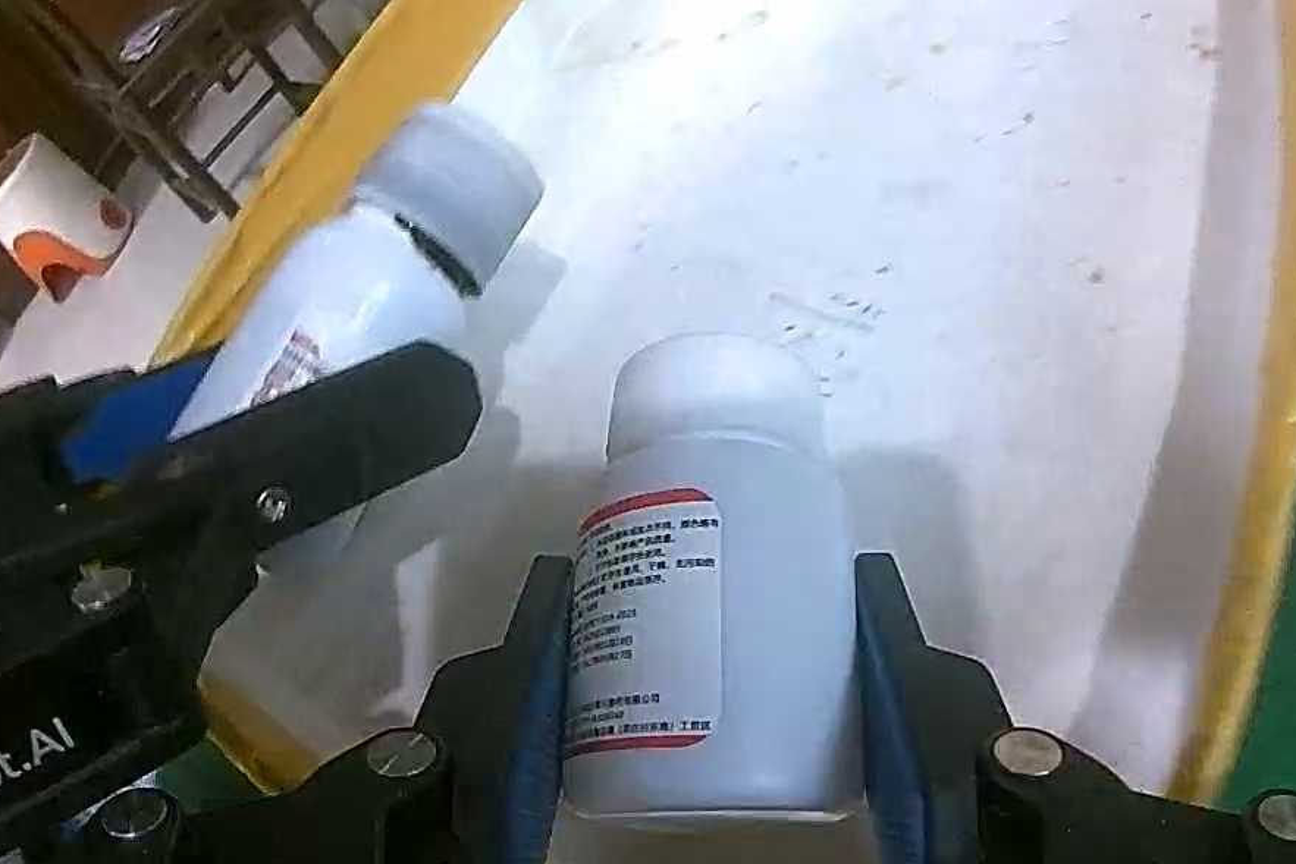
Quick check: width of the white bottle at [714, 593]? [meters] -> Around 0.033 meters across.
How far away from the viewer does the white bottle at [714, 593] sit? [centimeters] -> Maybe 10.1 centimeters.
